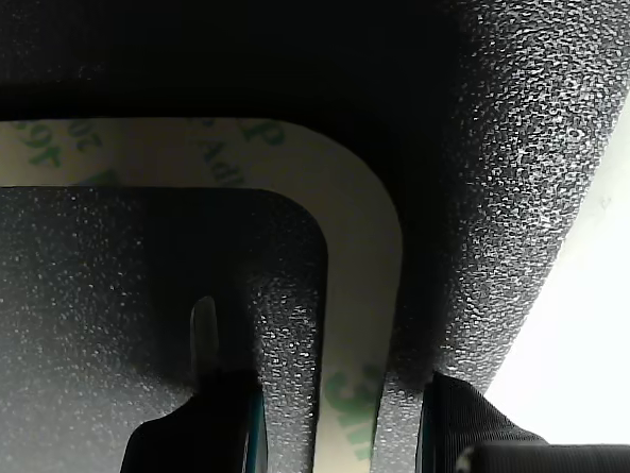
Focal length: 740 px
Distance from the tan strip seen at (371, 301) to the spot at (576, 224), in millimeters? Digits only.

37

